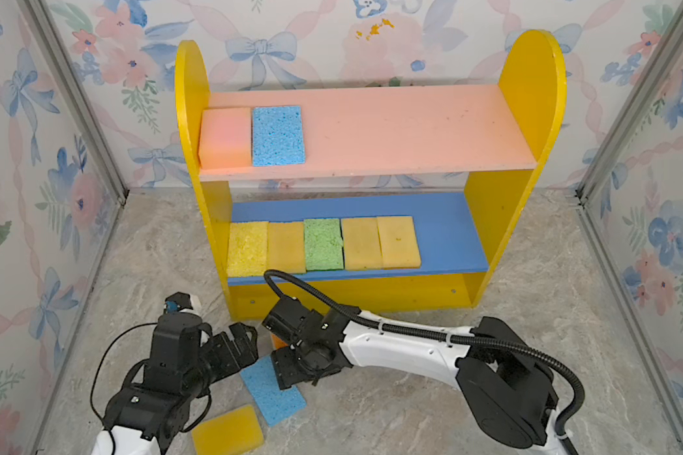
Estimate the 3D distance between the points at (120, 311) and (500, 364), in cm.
76.8
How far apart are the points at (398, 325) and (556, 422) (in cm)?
20.9
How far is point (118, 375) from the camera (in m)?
0.927
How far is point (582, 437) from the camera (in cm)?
85.5
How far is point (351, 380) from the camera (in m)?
0.918
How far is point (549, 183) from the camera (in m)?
1.261
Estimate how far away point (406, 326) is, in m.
0.606
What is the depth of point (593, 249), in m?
1.139
